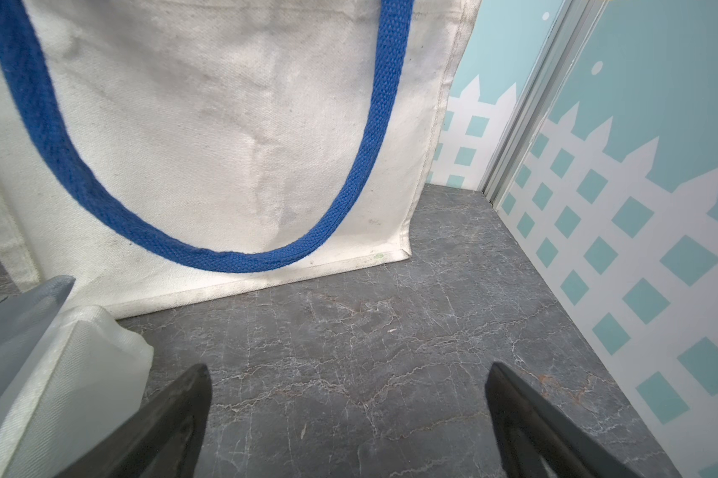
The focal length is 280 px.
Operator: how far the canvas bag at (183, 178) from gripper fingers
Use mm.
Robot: 164 millimeters.
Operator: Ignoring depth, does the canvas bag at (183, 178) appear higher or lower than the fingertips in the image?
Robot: Higher.
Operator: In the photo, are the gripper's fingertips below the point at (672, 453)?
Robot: No.
